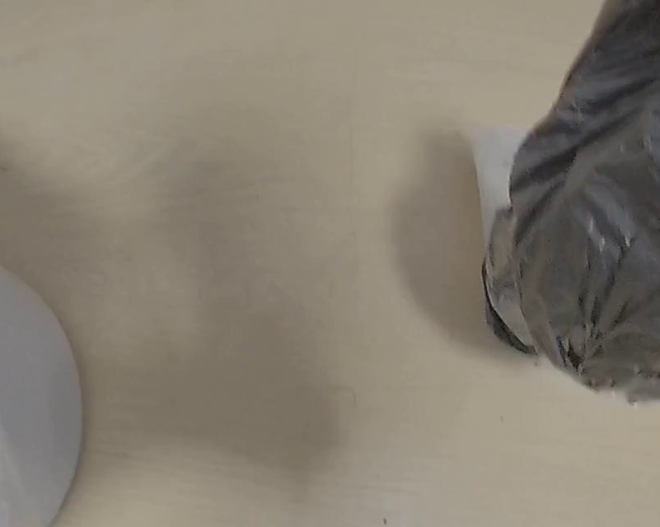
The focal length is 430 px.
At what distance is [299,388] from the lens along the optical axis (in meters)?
0.19

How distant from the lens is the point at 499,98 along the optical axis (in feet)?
0.85

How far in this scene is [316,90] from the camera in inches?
9.92

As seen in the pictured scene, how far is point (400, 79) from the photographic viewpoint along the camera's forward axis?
0.849 feet

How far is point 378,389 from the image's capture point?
192mm

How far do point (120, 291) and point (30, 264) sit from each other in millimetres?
63

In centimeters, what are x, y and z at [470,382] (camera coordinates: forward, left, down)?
(19.7, -6.6, 5.0)

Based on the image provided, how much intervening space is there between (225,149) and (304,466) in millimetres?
168

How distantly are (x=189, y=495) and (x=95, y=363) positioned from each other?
0.268 feet

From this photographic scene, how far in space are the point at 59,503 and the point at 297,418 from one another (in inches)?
4.91

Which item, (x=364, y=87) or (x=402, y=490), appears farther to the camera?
(x=364, y=87)

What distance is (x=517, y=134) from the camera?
0.25 metres

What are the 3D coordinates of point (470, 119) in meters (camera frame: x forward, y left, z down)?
(0.252, -0.080, -0.080)

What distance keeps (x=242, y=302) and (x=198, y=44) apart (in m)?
0.18

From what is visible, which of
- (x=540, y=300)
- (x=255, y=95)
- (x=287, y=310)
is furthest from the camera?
(x=255, y=95)

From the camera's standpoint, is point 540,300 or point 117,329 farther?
point 117,329

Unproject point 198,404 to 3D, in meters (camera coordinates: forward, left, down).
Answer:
(0.183, 0.058, 0.064)

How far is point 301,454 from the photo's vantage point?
0.18 metres

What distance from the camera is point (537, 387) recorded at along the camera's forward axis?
199 millimetres

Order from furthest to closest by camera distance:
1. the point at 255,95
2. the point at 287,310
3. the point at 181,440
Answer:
the point at 255,95 → the point at 287,310 → the point at 181,440

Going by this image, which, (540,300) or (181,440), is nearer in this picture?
(540,300)

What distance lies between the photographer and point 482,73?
0.874 ft

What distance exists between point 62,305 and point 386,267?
0.545 ft
